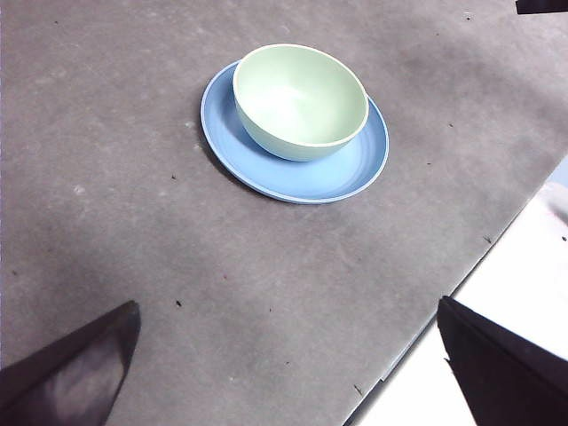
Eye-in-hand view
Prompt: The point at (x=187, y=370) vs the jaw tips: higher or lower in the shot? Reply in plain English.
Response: The point at (x=187, y=370) is lower in the shot.

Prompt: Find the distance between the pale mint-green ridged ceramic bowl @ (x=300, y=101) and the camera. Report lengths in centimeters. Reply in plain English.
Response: Its depth is about 46.1 centimeters.

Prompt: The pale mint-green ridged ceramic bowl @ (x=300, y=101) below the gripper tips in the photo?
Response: Nope.

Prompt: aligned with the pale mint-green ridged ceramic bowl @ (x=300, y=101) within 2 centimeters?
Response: nope

